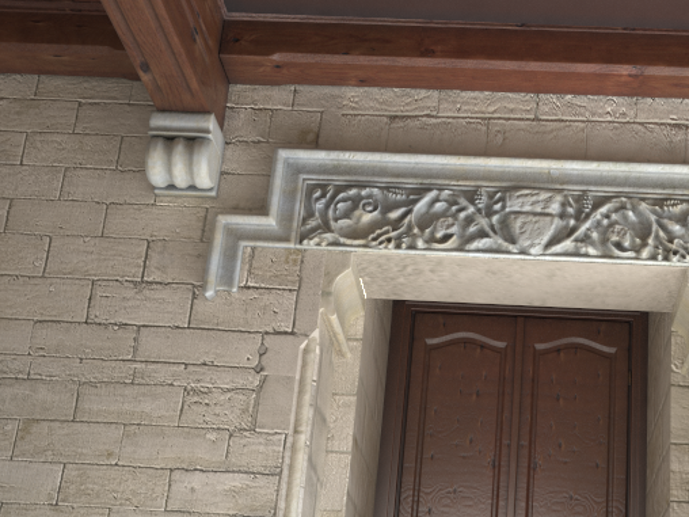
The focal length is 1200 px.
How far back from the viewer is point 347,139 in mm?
4168

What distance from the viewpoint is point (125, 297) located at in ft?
13.2

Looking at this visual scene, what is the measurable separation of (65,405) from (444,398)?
1.70m

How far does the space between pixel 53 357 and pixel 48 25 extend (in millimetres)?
1157

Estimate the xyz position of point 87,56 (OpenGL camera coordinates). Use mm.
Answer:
(-865, 681, -4255)

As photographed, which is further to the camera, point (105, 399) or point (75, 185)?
point (75, 185)

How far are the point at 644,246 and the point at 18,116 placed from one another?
221 centimetres

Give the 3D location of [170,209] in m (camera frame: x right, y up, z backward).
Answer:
(-0.58, 0.16, -4.14)

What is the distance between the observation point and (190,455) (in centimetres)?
377

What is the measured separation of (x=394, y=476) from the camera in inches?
191

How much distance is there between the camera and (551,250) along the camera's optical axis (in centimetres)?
388

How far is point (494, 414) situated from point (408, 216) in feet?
4.24

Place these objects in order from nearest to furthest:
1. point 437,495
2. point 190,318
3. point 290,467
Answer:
point 290,467 → point 190,318 → point 437,495

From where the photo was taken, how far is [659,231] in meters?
3.85

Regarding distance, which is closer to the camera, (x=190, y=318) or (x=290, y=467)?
(x=290, y=467)

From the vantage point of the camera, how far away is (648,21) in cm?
395

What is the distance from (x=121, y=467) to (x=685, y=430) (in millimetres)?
1865

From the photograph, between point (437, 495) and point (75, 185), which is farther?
point (437, 495)

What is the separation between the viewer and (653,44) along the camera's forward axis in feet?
13.0

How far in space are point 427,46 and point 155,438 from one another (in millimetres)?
1562

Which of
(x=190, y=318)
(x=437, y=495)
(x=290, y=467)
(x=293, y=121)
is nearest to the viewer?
(x=290, y=467)

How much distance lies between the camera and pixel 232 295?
13.1 ft

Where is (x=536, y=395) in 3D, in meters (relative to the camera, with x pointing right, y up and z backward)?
(0.80, -0.57, -4.94)
